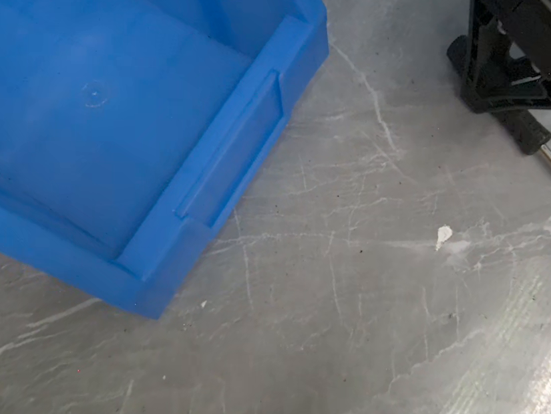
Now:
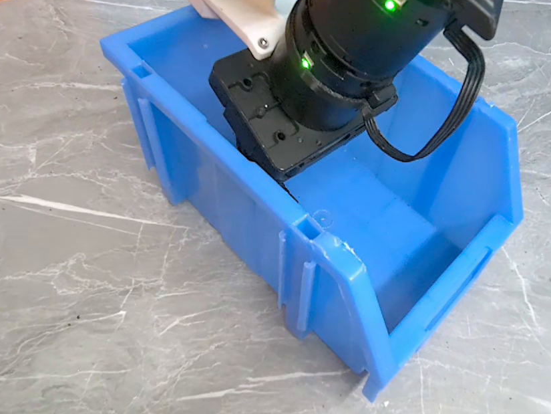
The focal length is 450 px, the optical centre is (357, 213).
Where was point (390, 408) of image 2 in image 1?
[209, 308]
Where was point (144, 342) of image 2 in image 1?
out of view
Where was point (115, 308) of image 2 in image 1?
out of view
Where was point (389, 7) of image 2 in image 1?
moved
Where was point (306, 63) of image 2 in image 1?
out of view
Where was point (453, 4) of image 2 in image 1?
moved
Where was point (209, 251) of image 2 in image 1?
out of view
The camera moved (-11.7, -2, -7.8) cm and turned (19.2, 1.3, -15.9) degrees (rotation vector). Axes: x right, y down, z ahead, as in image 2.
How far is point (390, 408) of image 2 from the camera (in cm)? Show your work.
Same point in image 1: (209, 308)
Lens distortion: small, but non-square pixels can throw off triangulation
Depth by eye ≈ 27.5 cm
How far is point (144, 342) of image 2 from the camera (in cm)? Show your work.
Same point in image 1: out of view, so can't triangulate
Depth by eye ≈ 27.7 cm
